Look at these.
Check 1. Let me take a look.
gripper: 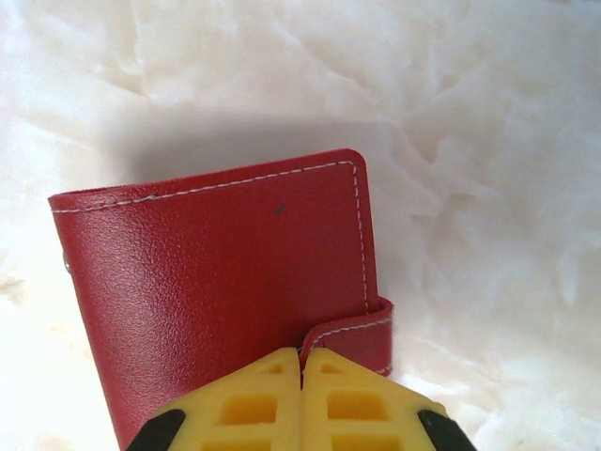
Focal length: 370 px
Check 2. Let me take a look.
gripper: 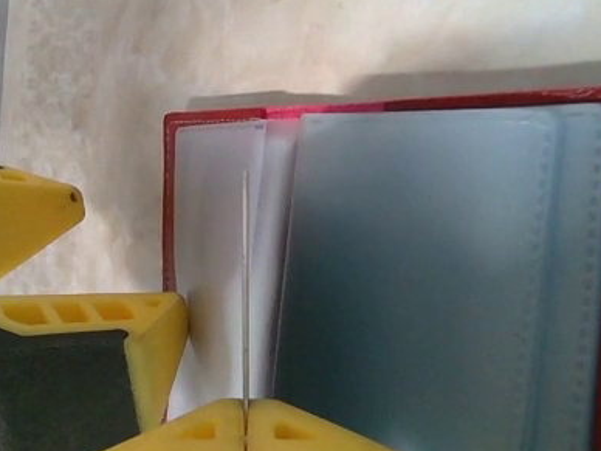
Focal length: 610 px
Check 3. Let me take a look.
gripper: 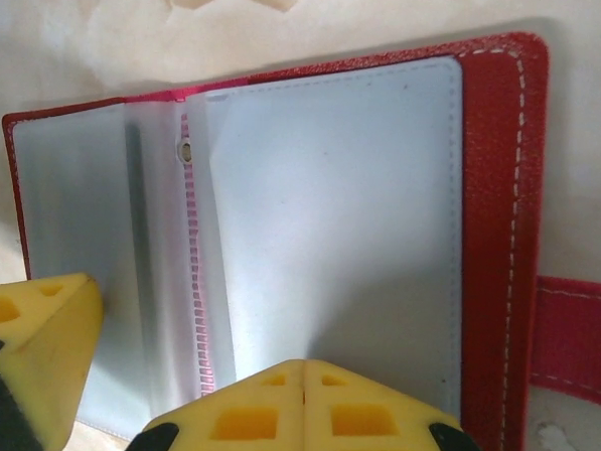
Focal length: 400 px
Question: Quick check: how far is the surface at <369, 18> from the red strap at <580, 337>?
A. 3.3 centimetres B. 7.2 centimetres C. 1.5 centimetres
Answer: B

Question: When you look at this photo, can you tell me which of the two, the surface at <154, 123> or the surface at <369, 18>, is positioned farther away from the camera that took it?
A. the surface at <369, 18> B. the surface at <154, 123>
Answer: B

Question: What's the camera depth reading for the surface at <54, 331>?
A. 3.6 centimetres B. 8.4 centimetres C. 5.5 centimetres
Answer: B

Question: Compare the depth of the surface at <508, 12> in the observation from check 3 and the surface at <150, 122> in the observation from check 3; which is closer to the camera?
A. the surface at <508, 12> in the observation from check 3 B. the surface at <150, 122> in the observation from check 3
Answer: A

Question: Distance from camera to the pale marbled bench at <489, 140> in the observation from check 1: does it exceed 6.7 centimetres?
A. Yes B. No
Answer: A

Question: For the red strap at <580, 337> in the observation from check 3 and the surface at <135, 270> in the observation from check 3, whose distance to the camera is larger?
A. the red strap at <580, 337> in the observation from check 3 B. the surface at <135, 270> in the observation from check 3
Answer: B

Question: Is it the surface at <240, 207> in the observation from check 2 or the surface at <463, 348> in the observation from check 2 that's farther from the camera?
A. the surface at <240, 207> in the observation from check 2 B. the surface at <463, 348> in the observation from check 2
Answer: A

